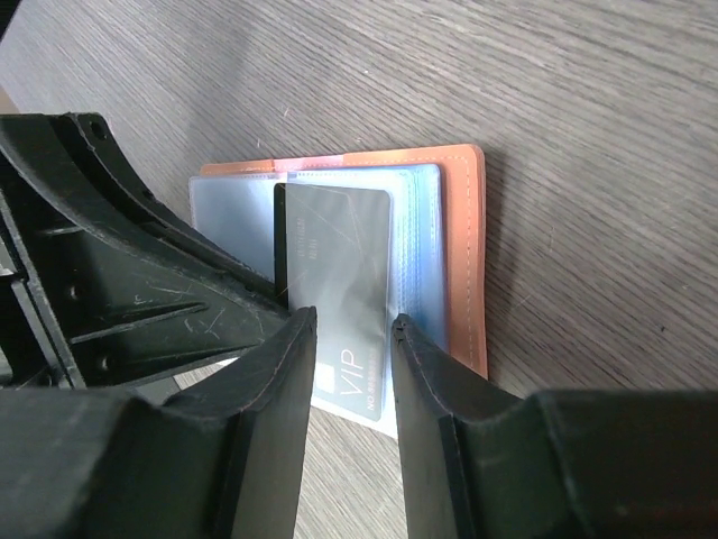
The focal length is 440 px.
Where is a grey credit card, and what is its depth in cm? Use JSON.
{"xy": [332, 230], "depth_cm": 15.8}
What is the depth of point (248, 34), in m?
0.20
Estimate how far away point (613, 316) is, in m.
0.11
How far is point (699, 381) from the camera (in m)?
0.10
